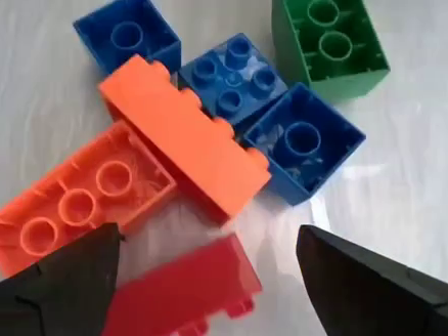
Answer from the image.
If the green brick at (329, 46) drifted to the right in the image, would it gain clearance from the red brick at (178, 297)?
yes

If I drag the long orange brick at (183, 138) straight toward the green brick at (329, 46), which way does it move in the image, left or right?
right

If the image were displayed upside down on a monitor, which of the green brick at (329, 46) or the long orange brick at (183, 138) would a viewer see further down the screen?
the green brick

